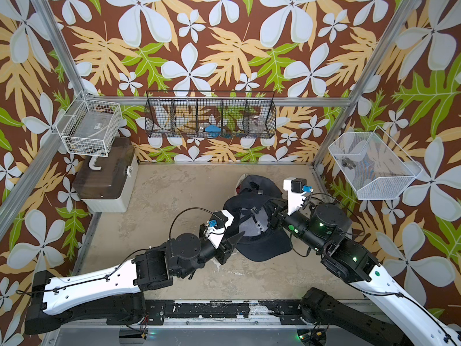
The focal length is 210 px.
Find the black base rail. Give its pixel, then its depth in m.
(289, 311), 0.759 m
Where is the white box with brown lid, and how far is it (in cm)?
(103, 184), 93.6 cm
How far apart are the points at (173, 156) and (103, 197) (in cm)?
48.9
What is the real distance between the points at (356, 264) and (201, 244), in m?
0.336
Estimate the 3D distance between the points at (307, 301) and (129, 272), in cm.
57.1
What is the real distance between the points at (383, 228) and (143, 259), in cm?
86.8
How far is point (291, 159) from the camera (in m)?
1.264
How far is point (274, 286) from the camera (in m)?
0.824
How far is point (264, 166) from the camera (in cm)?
122.4
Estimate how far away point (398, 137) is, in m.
0.726
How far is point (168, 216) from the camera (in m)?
1.009
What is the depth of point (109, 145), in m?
0.842
